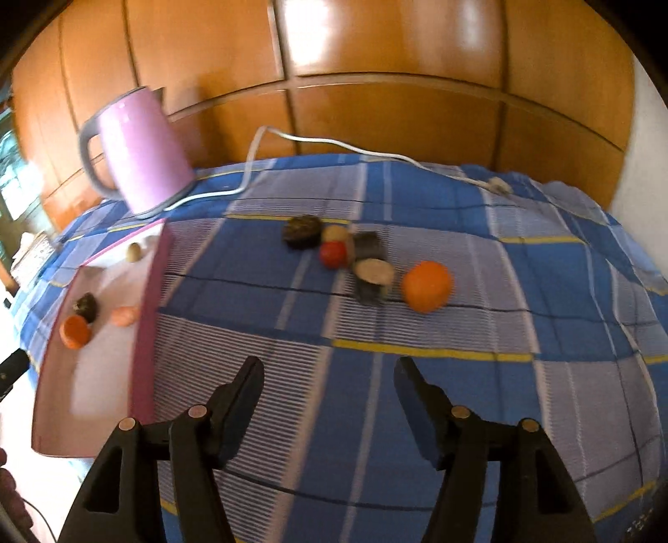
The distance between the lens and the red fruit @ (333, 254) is 22 centimetres.
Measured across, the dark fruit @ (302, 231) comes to 4 centimetres.
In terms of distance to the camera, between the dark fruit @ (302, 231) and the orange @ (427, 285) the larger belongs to the dark fruit.
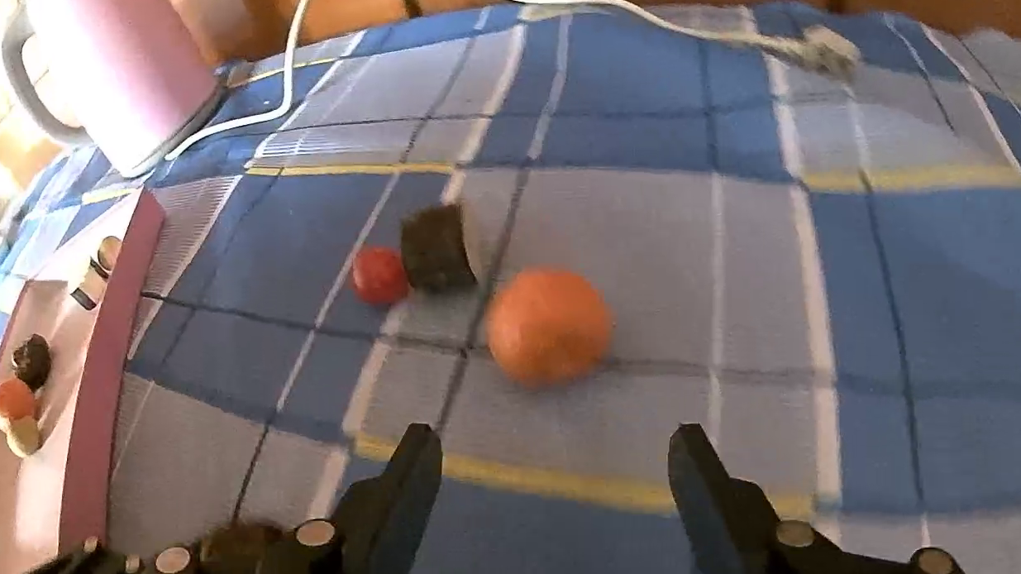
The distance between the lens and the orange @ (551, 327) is 16 centimetres.
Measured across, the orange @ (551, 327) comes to 4 centimetres.
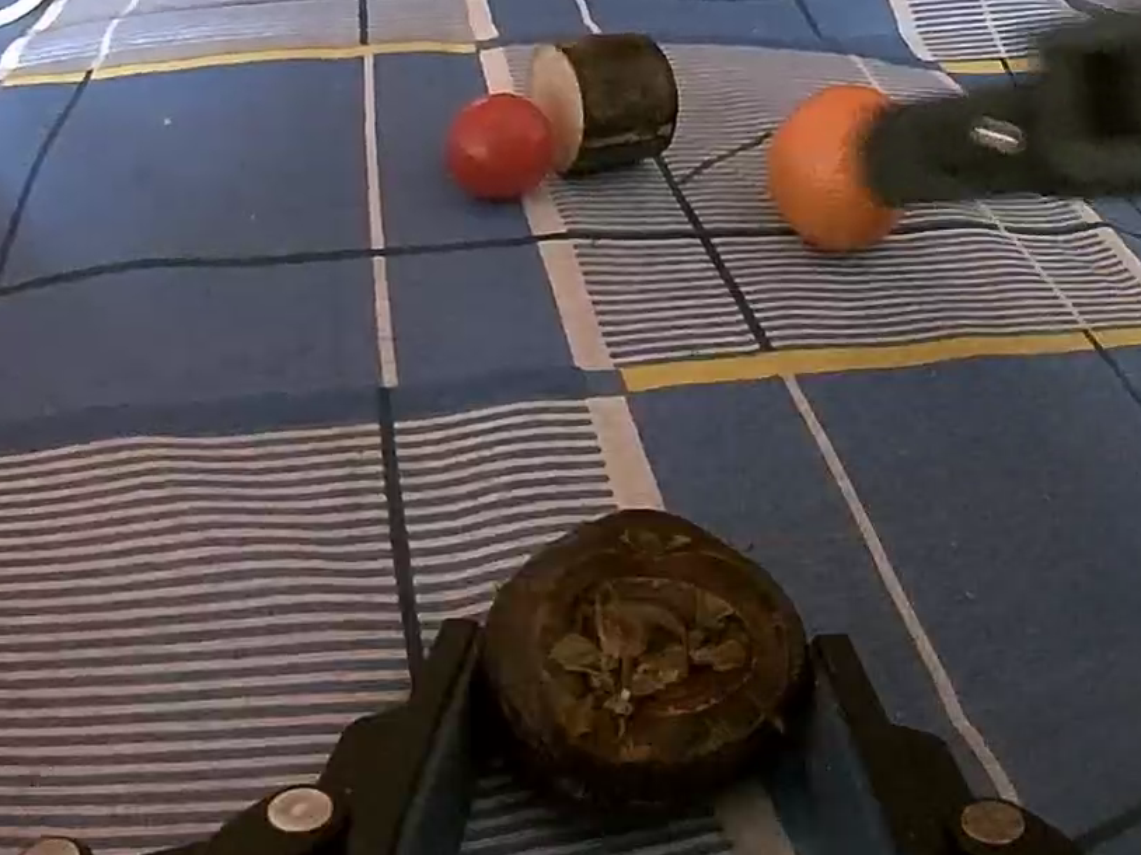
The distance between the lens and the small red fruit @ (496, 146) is 19 centimetres.
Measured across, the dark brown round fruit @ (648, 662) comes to 4 centimetres.
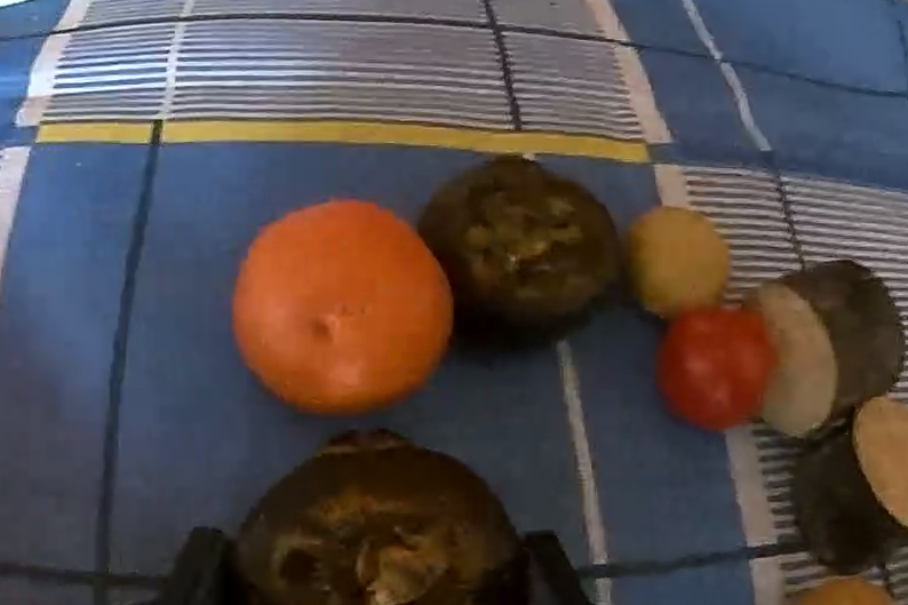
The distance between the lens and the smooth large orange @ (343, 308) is 11 centimetres.
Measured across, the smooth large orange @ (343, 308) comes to 4 centimetres.
